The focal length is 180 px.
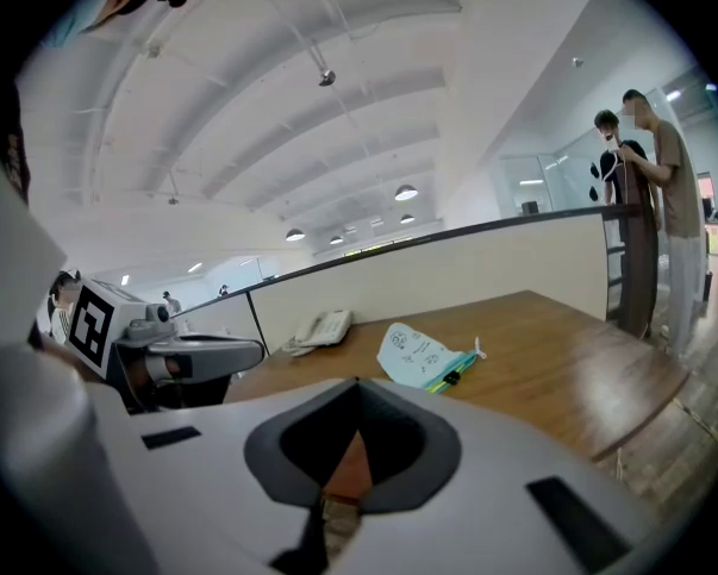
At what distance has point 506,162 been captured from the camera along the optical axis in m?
2.43

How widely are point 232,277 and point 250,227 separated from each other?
1.61m

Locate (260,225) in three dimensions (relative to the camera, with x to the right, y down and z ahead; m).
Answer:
(-3.011, -1.886, 4.933)

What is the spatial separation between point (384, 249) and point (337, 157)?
4018mm

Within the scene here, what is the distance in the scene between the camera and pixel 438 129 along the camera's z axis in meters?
2.90

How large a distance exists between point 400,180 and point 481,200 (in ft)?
7.83

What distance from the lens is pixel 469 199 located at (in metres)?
3.38

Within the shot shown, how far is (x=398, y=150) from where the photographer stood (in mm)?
3520

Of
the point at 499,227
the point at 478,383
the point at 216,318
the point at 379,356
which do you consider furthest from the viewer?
the point at 216,318

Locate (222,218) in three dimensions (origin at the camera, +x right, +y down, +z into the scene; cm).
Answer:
(-373.0, -188.2, 404.6)

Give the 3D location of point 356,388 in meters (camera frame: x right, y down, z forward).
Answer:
(-0.002, 0.062, 0.101)

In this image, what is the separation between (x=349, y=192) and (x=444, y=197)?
106.05 inches

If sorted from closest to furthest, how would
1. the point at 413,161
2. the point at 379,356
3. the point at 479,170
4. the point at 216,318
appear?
1. the point at 379,356
2. the point at 216,318
3. the point at 479,170
4. the point at 413,161

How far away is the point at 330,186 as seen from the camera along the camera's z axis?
4.39 meters

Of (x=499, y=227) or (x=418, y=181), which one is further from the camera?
(x=418, y=181)

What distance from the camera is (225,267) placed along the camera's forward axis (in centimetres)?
479.3

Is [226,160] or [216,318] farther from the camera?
[226,160]

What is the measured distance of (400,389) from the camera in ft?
0.30

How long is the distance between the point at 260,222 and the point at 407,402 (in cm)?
608.6

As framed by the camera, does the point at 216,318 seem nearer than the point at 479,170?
Yes

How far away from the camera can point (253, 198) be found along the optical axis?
13.553 feet

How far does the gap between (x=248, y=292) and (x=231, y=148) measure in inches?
141.61

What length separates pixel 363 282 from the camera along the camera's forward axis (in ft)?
2.31
